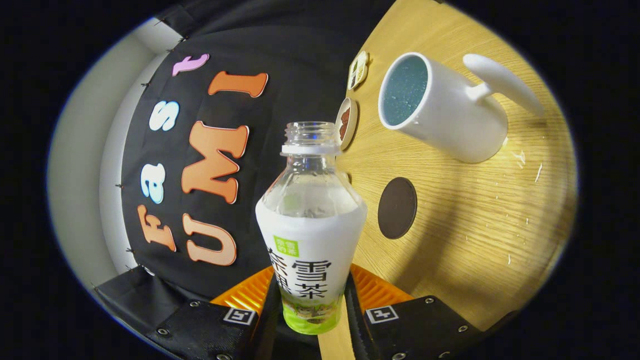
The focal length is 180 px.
Operator: From the camera, how far is pixel 447,249, in inches? Answer in JSON.
Robot: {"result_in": 5.8}
Operator: How far back from the lens is pixel 228,168, in inches? Answer in JSON.
Robot: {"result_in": 24.5}
Operator: Check which of pixel 253,287 and pixel 219,233 is farther from the camera. Answer in JSON.
Robot: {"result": "pixel 219,233"}
Operator: Estimate the true distance between pixel 219,233 and pixel 181,127. Report lengths in inches. Answer in JSON.
Robot: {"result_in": 22.2}
